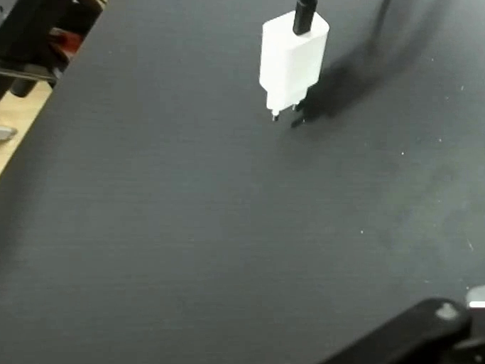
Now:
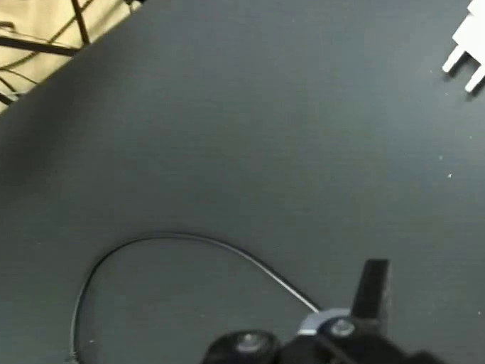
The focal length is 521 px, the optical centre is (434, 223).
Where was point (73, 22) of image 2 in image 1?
hidden
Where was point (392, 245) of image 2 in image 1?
[277, 203]
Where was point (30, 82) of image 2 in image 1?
hidden
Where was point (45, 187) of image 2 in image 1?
[12, 264]
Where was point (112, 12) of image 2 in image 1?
hidden
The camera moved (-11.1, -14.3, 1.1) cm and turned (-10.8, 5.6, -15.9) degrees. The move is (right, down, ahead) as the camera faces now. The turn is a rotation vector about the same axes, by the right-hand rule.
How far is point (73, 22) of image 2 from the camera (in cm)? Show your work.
Same point in image 1: hidden, so can't triangulate
Depth ≈ 128.6 cm
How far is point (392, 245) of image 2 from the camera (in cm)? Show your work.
Same point in image 1: (277, 203)
Lens distortion: small
Without the rotation = (277, 203) rotated by (10.8, -5.6, 15.9) degrees = (240, 48)
Disparity in y = 48 − 245 = -197 px
Pixels from centre = 48 − 223 = -175 px
Depth = (focal length × move down − pixels from centre × move ahead) ÷ disparity = (521 × (-14.3) − (-175) × 1.1) ÷ (-197) = (-7450.3 − (-192.5)) ÷ (-197) = -7257.8 ÷ (-197) = 36.8 cm
